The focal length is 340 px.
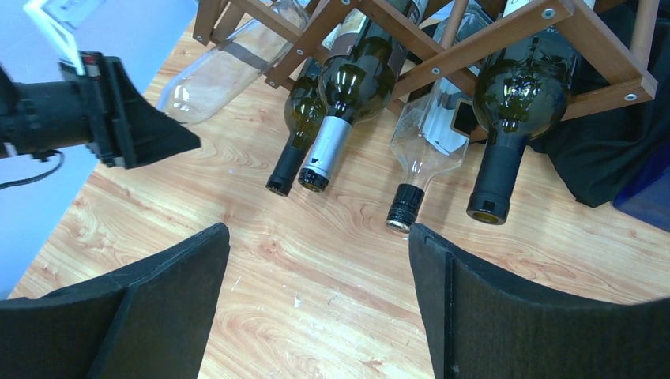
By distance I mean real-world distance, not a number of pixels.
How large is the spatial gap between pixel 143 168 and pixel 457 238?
524 mm

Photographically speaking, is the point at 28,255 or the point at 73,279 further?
the point at 28,255

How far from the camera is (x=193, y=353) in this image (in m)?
0.111

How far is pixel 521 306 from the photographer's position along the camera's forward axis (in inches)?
2.44

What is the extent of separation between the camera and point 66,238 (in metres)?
0.581

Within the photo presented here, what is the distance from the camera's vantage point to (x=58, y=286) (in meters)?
0.547

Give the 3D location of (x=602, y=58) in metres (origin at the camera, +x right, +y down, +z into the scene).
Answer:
(0.197, -0.094, 0.245)

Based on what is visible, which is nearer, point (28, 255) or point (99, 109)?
point (99, 109)

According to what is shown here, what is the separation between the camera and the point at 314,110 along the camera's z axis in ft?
1.352

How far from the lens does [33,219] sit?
604 millimetres

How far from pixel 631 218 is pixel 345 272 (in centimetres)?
32.2

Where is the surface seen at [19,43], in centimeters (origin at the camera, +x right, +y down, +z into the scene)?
(-48.5, -22.4, 52.4)

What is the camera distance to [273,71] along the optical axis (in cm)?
43.4

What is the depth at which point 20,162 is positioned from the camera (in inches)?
22.23

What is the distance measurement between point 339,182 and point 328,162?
0.171 m

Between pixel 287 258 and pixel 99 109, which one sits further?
pixel 287 258

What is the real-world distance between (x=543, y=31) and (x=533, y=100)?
57 millimetres

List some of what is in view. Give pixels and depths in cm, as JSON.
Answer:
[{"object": "dark bottles", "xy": [367, 75], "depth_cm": 31.5}, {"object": "wine rack", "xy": [521, 24], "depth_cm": 23.6}]
